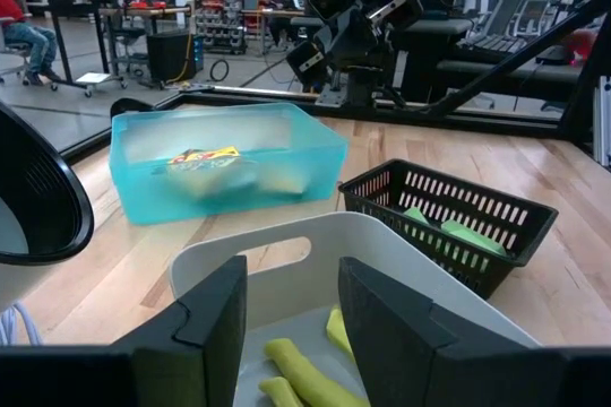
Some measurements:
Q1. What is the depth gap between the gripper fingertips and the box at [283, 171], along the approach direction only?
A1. roughly 32.8 cm

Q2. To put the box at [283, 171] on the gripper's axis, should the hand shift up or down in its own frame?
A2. down

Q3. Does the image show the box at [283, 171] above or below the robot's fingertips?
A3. above

